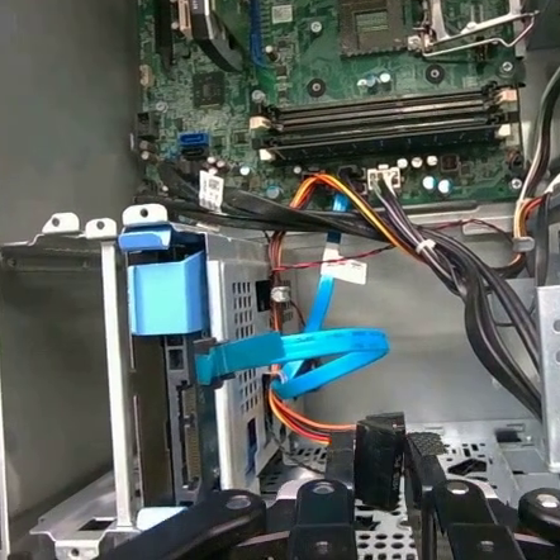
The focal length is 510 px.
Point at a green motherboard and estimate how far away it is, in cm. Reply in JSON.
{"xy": [333, 91], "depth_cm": 32.0}
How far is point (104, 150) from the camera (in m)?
0.293
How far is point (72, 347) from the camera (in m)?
0.257
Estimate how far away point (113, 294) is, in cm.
18.9
